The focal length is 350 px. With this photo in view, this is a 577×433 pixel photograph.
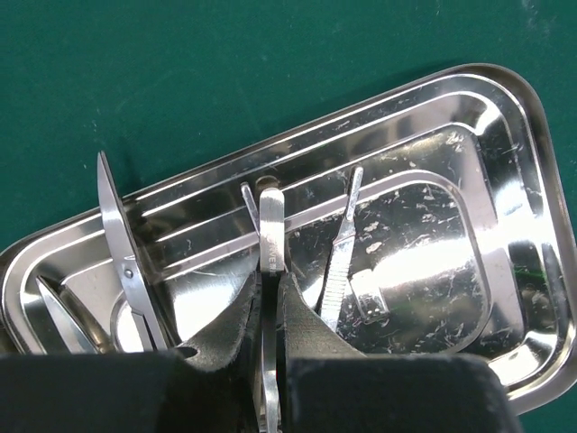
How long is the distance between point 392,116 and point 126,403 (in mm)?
144

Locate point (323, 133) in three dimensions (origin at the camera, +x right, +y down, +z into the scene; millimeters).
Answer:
(12, -36, 147)

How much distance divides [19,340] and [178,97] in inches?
5.00

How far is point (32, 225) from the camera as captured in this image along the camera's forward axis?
0.480 feet

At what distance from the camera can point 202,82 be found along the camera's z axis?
0.468 ft

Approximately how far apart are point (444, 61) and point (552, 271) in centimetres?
11.1

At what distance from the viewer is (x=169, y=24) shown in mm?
138

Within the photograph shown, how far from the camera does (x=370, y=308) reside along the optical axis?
163 mm

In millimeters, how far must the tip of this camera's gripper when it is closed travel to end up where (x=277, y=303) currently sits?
38

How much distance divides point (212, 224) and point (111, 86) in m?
0.07

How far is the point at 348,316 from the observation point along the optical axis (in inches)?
6.40

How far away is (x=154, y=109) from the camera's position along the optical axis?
0.469 ft

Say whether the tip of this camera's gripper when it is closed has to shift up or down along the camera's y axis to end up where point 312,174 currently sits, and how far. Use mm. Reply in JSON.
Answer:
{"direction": "up", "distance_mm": 44}

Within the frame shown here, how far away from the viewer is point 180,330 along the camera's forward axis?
158 millimetres

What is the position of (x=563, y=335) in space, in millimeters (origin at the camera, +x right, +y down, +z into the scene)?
(132, 57, 171)

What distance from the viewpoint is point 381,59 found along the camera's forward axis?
14.6 centimetres

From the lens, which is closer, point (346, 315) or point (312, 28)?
point (312, 28)

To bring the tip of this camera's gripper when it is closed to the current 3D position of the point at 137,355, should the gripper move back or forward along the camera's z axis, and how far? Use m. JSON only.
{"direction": "back", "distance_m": 0.115}

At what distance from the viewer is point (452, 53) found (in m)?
0.15

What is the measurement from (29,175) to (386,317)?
166 millimetres

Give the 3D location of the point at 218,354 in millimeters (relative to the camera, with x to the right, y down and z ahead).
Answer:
(-15, 27, 70)

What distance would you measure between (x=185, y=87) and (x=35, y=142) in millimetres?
65

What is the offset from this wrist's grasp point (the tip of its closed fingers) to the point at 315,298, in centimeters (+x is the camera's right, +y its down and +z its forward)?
(1.8, 1.1, 1.2)
